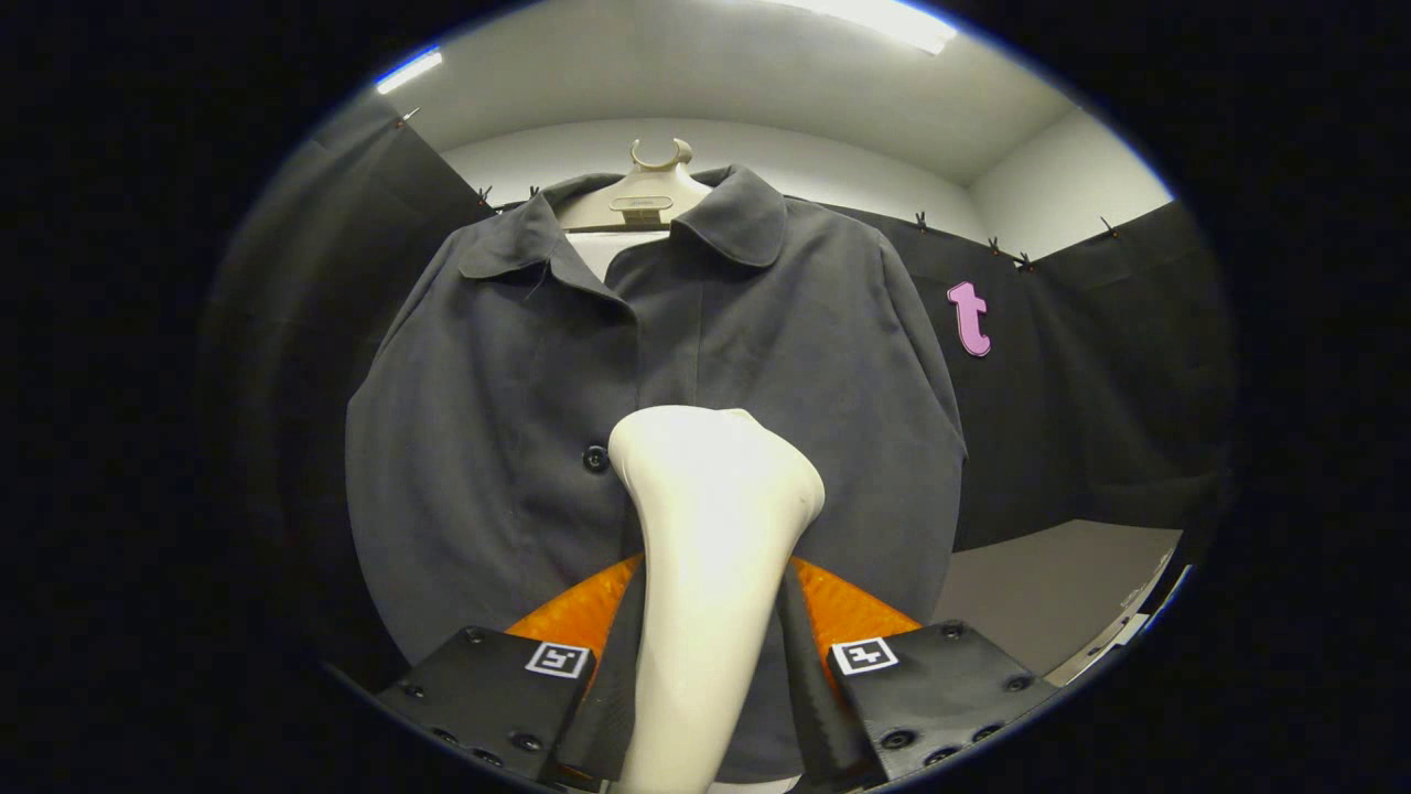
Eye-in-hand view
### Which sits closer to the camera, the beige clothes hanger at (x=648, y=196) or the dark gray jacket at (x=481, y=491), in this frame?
dark gray jacket

